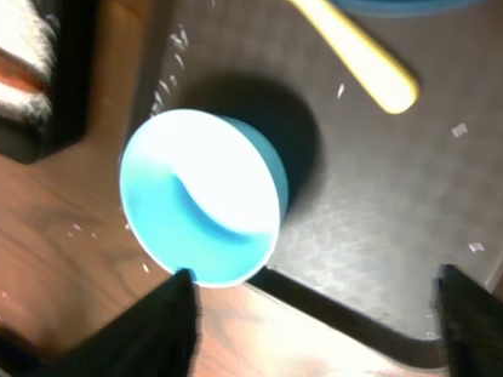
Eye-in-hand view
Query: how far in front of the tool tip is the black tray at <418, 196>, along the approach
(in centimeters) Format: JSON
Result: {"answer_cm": 15.1}
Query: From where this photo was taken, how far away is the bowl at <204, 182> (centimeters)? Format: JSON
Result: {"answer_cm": 30.6}
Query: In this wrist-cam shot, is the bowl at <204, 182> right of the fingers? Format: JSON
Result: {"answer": false}
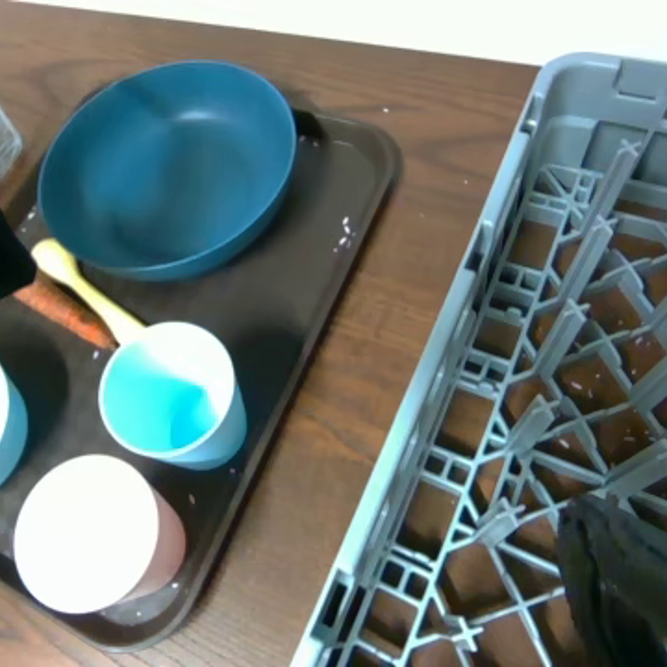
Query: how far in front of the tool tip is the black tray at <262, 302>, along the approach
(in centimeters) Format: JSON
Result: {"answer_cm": 33.2}
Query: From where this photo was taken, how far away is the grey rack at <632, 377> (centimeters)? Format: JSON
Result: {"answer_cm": 35.0}
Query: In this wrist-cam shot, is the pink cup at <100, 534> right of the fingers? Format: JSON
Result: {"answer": false}
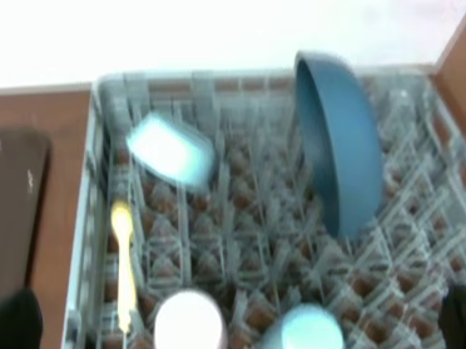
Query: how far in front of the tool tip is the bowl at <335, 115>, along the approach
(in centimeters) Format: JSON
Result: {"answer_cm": 25.5}
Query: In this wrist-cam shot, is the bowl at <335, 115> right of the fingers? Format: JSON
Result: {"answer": true}
